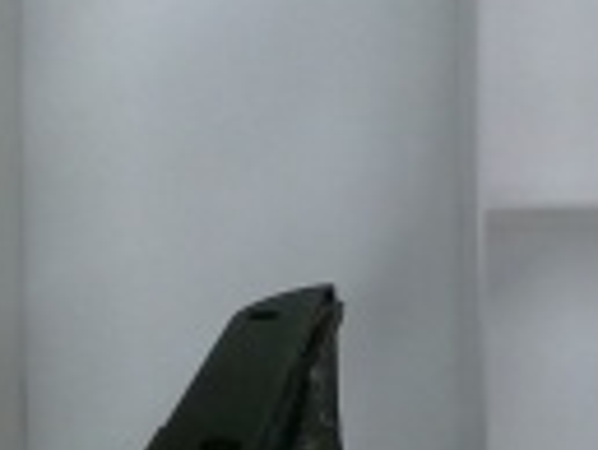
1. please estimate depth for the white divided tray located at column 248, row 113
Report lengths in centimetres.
The white divided tray located at column 248, row 113 sits about 17.6 cm away.
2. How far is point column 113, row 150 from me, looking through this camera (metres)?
It's about 0.178 m away.
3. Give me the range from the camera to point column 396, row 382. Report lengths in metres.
0.170 m, roughly.
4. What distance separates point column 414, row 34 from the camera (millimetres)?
Depth: 175 mm.
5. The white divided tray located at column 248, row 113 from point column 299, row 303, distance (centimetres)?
About 7.6 cm apart.
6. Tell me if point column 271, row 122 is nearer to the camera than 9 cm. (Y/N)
N
